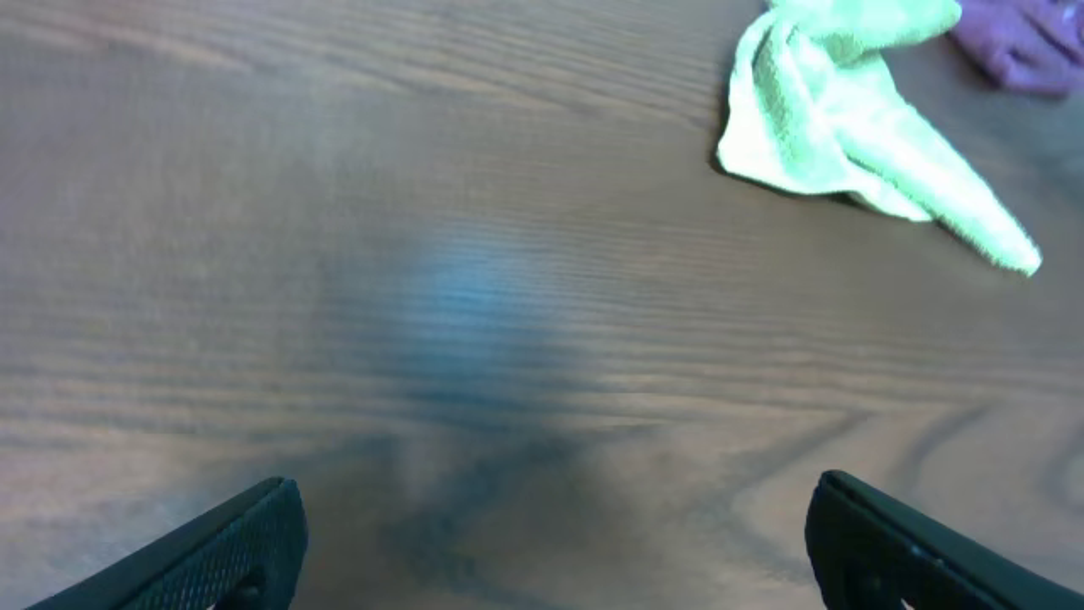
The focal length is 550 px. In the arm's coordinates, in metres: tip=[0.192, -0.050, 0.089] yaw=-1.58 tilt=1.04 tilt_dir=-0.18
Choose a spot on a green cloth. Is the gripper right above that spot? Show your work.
Green cloth: pixel (847, 110)
Where the gripper would land: (453, 569)
Offset right in the picture ≈ 0.236 m
Offset up in the picture ≈ 0.287 m
Picture right, in the arm's axes = (cos(yaw), sin(yaw)) = (cos(-1.58), sin(-1.58)) = (-0.009, -1.000)
Picture up, in the arm's axes = (-sin(yaw), cos(yaw)) = (1.000, -0.009)
Move = offset right × picture right + offset up × picture up = 0.236 × (-0.009, -1.000) + 0.287 × (1.000, -0.009) = (0.285, -0.239) m
Target = tip + move = (0.192, -0.050) + (0.285, -0.239) = (0.477, -0.289) m
Distance to move = √(0.285² + (-0.239)²) = 0.372 m
Lined up (within 0.02 m)? 0.372 ≥ 0.02, so no
